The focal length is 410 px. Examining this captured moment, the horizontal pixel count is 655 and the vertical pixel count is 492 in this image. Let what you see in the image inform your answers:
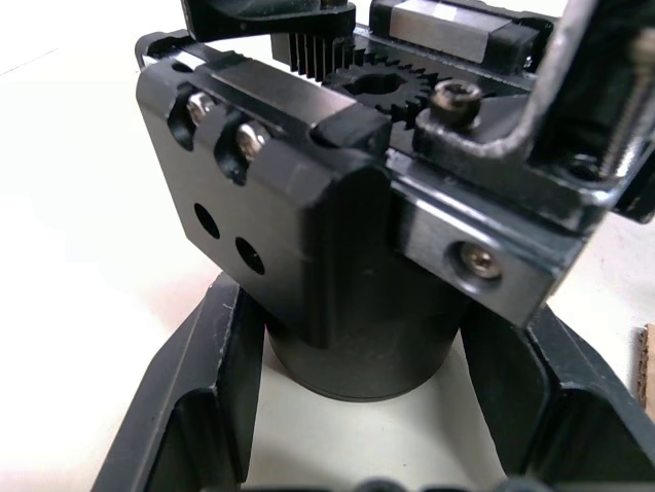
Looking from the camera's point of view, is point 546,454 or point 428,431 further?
point 428,431

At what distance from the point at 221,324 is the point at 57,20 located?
0.278m

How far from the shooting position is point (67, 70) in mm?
198

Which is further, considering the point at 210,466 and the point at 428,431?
the point at 428,431

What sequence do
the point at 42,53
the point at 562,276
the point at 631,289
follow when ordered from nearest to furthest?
the point at 562,276
the point at 631,289
the point at 42,53

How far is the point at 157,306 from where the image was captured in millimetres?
104

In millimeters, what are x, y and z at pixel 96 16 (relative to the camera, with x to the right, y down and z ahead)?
(-144, -142, 248)

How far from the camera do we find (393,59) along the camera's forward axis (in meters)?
0.064

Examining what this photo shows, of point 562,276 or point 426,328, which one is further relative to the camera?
point 426,328

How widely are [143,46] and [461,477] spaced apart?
9.5cm

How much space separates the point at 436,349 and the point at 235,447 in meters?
0.039

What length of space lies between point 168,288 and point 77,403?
1.29 inches

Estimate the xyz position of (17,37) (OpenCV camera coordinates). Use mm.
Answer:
(-174, -117, 225)

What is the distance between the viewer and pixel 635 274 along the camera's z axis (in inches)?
4.45

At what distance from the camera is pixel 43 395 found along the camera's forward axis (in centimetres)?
8.8

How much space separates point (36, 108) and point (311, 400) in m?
0.174

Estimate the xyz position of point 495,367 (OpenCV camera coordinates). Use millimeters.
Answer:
(30, 22, 72)

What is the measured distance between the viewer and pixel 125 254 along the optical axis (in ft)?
0.378

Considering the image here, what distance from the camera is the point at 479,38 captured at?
0.197 feet

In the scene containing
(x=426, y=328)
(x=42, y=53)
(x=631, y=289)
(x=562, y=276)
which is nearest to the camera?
(x=562, y=276)

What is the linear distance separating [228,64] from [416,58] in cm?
2.9

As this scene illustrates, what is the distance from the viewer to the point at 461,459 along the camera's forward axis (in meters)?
0.081

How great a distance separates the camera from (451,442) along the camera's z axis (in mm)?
83
